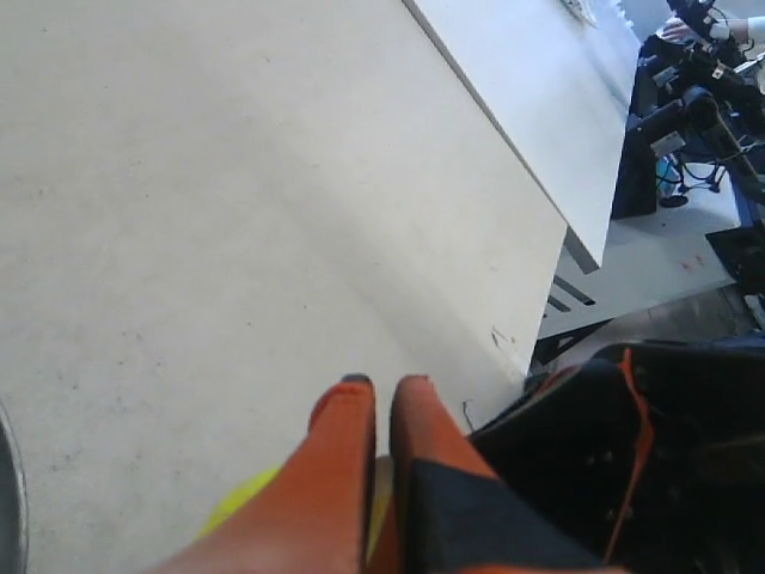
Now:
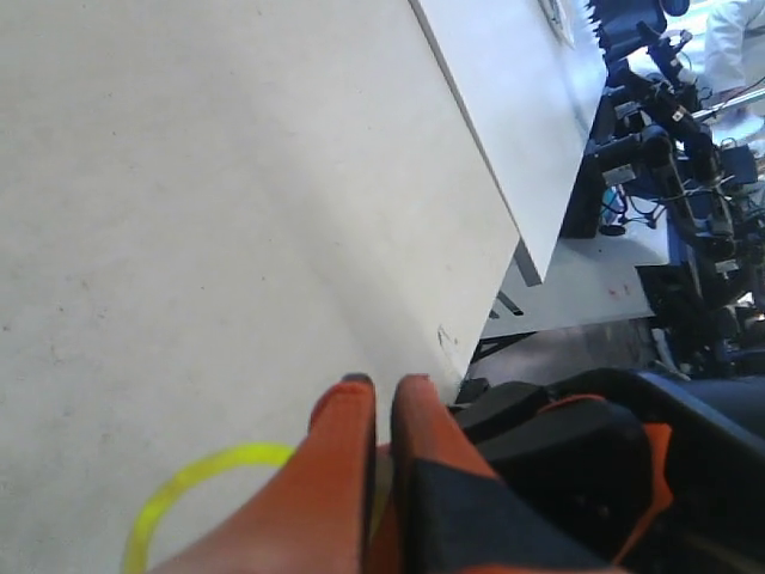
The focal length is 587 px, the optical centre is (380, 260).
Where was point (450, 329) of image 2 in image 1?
[504, 329]
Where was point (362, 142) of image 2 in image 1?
[386, 162]
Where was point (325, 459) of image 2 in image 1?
on the gripper
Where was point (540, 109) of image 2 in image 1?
[570, 94]
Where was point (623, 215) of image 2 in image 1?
[682, 184]
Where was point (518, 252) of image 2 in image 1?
[568, 241]
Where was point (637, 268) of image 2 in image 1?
[708, 236]
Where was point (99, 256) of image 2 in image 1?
[149, 309]
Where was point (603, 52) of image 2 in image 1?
[630, 24]
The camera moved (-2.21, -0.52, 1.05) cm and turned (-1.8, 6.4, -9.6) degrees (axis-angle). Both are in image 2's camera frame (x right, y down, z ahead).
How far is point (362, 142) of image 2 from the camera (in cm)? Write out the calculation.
In image 1: (386, 162)
Lens distortion: small
With the camera's turn undone = (386, 162) rotated by (1.8, -6.4, 9.6) degrees = (338, 140)
Parallax in x = 338 - 362 = -24 px
Pixels from centre = 338 - 380 = -42 px
Depth = (focal length × move right - pixels from centre × move ahead) / parallax = (587 × (-2.21) - (-42) × 1.05) / (-24) = (-1297.27 - (-44.1)) / (-24) = -1253.17 / (-24) = 52.2 cm
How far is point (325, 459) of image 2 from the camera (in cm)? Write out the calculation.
In image 1: it moves with the camera, so can't triangulate
Depth ≈ 8.3 cm
